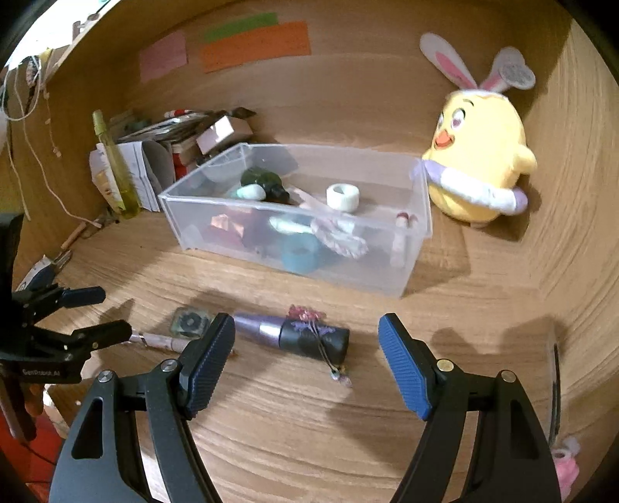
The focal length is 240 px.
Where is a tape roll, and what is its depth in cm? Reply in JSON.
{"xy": [342, 197], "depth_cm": 27.6}
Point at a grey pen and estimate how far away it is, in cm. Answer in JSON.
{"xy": [158, 341], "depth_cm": 16.5}
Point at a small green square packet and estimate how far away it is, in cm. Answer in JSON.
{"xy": [188, 321], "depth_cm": 17.7}
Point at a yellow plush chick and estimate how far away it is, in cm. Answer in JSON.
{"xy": [477, 163], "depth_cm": 18.9}
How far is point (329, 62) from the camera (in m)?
0.28
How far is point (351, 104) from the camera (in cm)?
32.0
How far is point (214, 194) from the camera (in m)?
0.29
